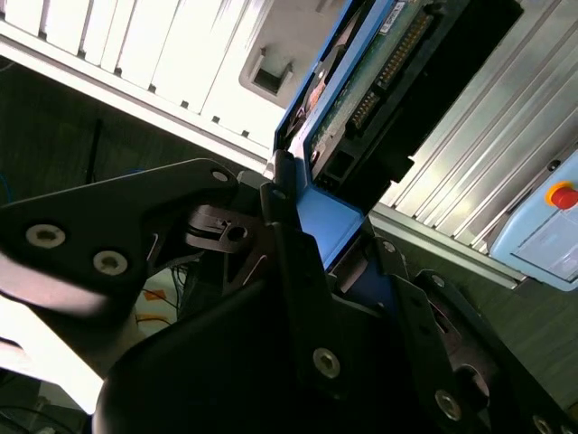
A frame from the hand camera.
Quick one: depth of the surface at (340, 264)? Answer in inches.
5.6 in
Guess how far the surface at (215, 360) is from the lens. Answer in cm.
6.4 cm
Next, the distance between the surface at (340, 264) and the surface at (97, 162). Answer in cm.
139.8 cm
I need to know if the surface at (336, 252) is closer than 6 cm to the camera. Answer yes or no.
No
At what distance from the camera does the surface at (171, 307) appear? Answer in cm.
150.1 cm
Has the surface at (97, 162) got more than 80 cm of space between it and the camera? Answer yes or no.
Yes
